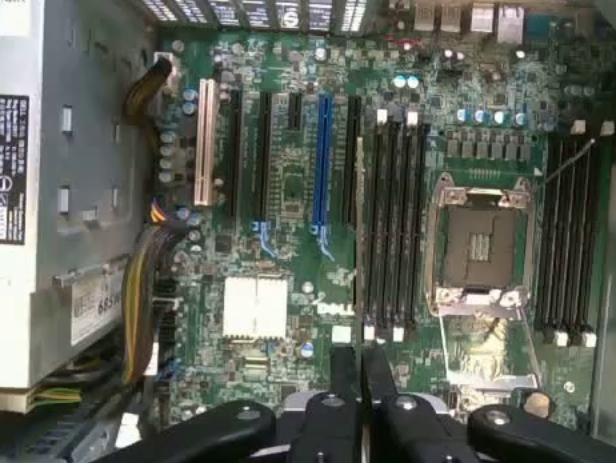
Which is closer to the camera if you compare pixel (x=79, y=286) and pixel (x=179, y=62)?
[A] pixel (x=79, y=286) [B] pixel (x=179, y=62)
A
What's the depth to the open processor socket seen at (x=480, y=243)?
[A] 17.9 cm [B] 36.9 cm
B
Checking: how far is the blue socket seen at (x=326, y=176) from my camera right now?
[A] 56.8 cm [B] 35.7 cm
B
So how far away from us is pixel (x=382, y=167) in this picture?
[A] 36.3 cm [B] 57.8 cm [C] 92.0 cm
A
